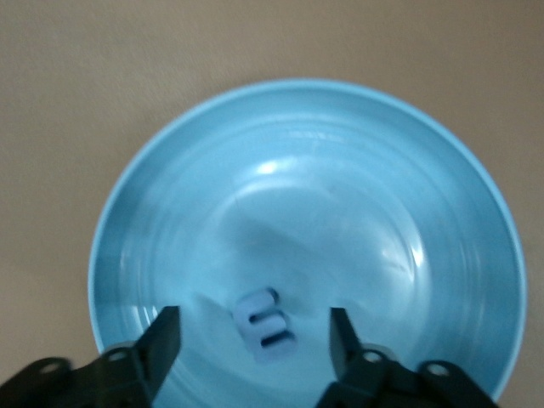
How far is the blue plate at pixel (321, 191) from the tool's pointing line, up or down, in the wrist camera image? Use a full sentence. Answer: The gripper's vertical error to the blue plate, expressed in its own frame, is 7.0 cm up.
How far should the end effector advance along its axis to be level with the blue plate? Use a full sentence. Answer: The blue plate lies ahead of the gripper tips, along the gripper axis, by 0.5 cm.
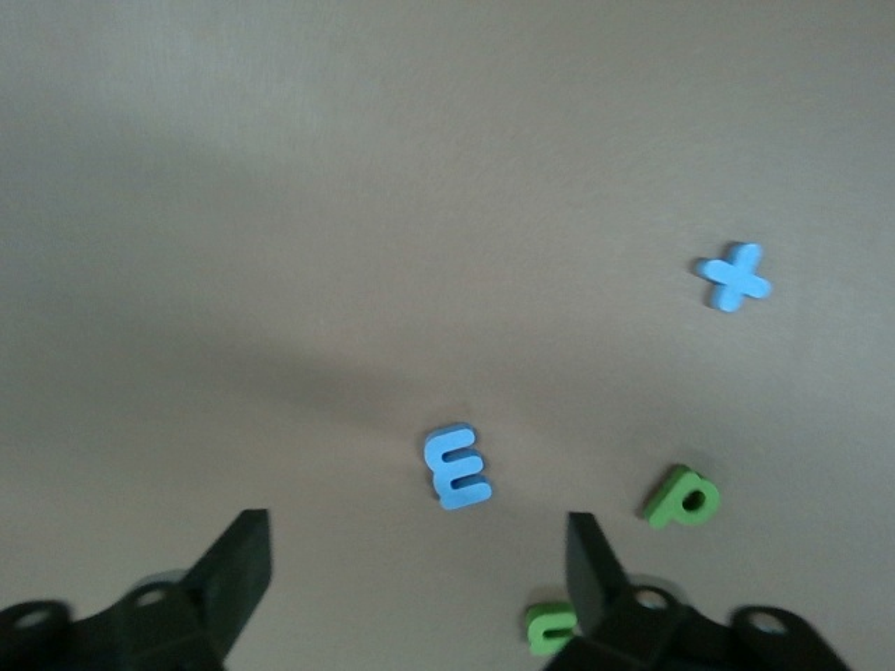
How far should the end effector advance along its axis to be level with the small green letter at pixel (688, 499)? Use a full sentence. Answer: The small green letter at pixel (688, 499) lies ahead of the gripper tips, along the gripper axis, by 9.2 cm.
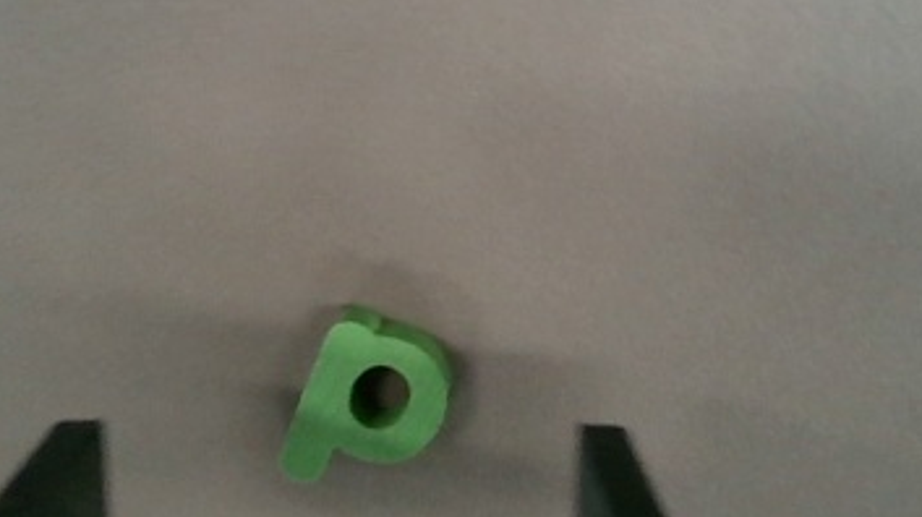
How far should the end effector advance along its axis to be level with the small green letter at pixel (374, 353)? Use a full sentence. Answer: The small green letter at pixel (374, 353) lies ahead of the gripper tips, along the gripper axis, by 1.1 cm.
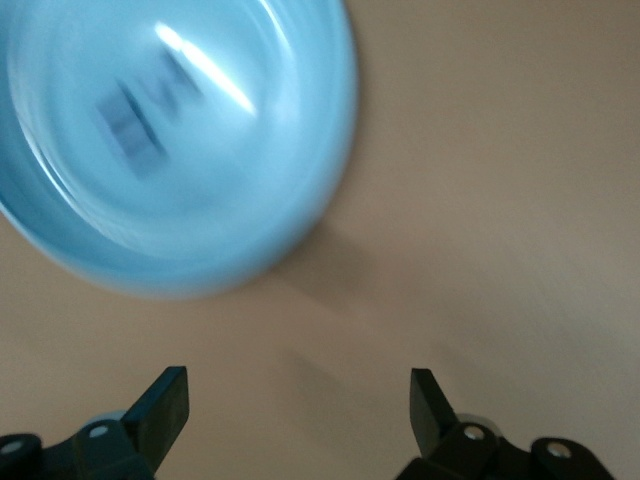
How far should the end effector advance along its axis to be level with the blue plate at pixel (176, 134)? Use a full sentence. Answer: The blue plate lies ahead of the gripper tips, along the gripper axis, by 4.9 cm.
